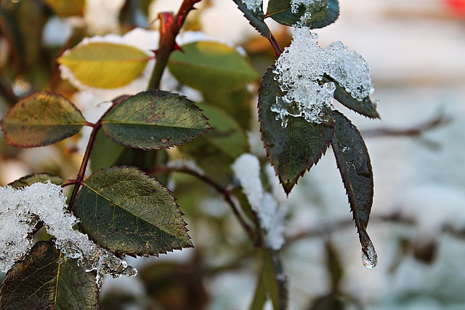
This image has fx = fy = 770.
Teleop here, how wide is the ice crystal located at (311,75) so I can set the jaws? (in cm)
Looks like 2.4 cm.
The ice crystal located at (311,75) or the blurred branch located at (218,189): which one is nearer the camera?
The ice crystal is closest.
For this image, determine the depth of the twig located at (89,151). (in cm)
Roughly 20.9 cm from the viewpoint.
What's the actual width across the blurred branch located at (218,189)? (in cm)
Something like 0.2 cm.
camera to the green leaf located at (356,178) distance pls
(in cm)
Its depth is about 18.8 cm.
